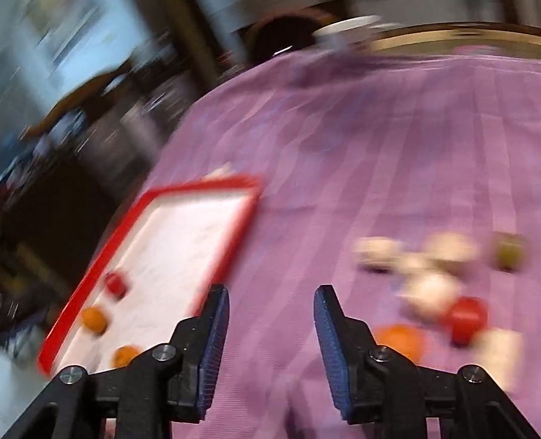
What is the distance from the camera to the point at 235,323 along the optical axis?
24.9 centimetres

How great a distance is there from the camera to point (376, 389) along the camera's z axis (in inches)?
2.79

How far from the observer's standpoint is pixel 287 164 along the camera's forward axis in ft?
1.26

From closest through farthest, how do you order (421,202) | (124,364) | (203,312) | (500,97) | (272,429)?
(203,312)
(272,429)
(124,364)
(421,202)
(500,97)

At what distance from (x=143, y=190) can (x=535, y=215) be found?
0.55 meters

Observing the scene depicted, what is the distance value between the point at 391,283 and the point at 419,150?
168 millimetres

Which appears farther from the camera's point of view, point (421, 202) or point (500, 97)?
point (500, 97)

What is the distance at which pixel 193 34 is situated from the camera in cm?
150.9

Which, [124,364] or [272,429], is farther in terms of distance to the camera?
[124,364]

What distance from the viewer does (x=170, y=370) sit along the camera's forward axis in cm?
7.4

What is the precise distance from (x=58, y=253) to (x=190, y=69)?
1.13 m

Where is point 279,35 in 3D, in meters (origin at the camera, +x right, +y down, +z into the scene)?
(0.051, -1.065, 1.600)

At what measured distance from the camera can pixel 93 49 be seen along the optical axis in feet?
4.14

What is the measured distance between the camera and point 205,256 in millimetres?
325

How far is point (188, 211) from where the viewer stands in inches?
15.93

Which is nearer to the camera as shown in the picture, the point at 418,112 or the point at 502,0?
the point at 418,112

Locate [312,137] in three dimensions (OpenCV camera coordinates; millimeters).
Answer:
(55, -108, 403)

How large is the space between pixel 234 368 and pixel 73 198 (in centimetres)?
115.5

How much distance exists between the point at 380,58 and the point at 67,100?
75.6 cm

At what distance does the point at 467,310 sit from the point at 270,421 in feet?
0.47

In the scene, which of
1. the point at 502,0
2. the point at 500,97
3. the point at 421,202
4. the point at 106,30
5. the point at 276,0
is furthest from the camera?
the point at 276,0

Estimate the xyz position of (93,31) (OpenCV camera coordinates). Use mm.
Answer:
(-955, -1002, 1271)

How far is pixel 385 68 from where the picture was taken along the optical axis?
18.74 inches
